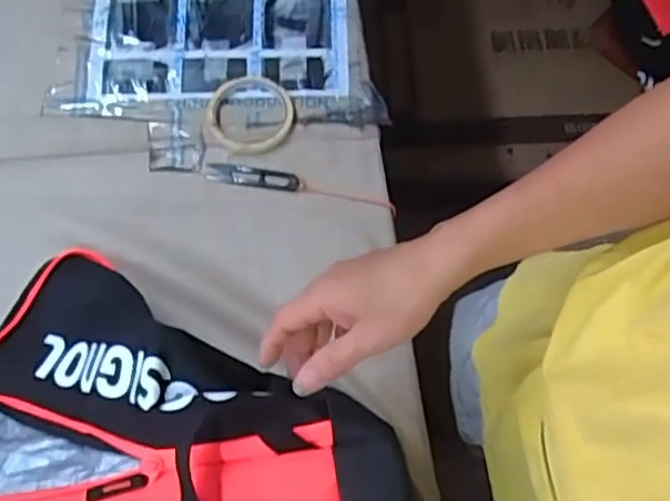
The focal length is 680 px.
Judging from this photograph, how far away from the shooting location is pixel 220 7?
80.9 cm

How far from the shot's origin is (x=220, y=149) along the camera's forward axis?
28.54 inches

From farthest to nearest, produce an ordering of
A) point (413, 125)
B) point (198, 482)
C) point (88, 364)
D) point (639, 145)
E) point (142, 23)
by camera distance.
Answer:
point (413, 125), point (142, 23), point (88, 364), point (198, 482), point (639, 145)

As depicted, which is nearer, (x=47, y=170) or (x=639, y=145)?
(x=639, y=145)

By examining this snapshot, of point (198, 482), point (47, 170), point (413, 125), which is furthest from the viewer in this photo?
point (413, 125)

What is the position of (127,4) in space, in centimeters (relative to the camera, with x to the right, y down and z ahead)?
(-24.4, -28.8, 79.7)

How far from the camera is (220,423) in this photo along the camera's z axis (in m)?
0.504

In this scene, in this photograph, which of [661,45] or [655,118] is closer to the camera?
[655,118]

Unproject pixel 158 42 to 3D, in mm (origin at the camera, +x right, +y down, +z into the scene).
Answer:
(-200, -235, 769)

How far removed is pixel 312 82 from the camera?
2.489 feet

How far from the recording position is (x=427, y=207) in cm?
131.9

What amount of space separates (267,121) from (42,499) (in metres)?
0.423

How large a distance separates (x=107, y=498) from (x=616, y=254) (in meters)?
0.414

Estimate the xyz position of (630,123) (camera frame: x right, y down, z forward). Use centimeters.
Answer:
(19.9, -8.5, 45.8)

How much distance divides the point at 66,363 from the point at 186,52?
1.234 feet

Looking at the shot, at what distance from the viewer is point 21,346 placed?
0.612 metres

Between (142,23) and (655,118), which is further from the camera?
(142,23)

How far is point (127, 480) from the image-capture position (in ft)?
1.661

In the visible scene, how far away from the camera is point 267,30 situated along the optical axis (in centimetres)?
78.2

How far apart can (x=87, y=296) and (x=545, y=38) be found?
1257 mm

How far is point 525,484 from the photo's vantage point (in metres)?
0.556

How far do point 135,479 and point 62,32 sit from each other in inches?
21.40

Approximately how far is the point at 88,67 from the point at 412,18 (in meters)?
1.172
